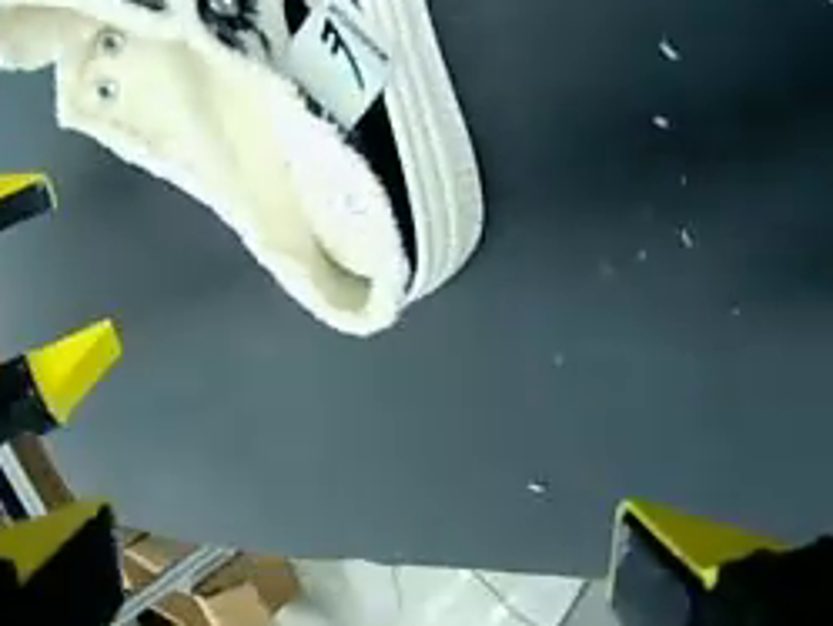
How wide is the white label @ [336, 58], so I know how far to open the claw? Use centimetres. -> 3.2
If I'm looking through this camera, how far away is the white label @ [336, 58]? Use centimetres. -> 21.2
